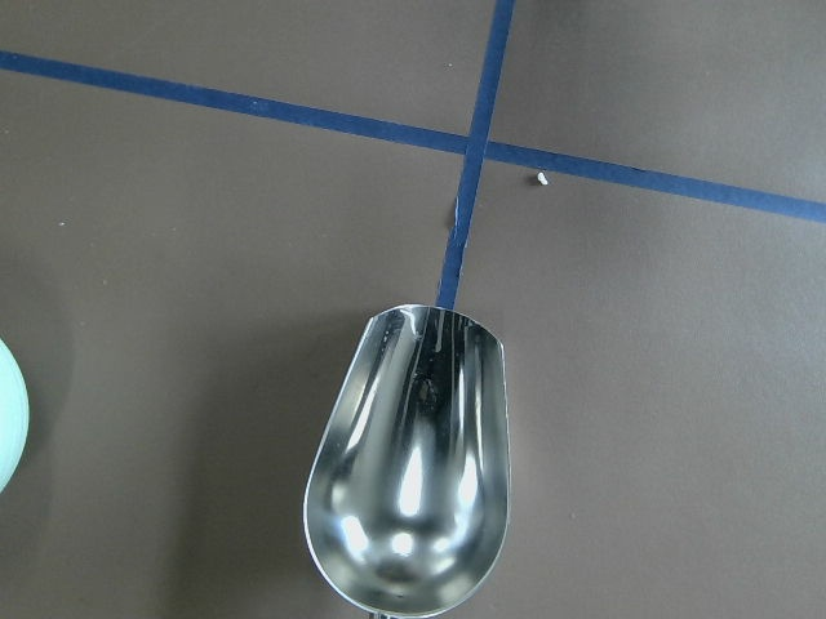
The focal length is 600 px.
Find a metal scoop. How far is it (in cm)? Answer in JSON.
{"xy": [405, 499], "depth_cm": 29.7}
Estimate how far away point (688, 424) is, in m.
0.320
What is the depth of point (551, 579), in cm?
32.0
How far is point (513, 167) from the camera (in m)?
0.323
